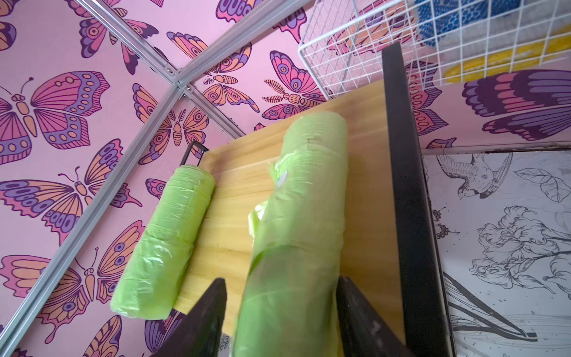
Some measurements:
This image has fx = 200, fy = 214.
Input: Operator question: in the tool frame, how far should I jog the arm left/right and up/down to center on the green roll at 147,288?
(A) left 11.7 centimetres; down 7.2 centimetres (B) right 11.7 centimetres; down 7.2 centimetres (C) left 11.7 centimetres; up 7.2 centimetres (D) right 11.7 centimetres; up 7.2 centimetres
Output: (A)
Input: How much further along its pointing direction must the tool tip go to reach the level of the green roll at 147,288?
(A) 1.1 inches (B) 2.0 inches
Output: (B)
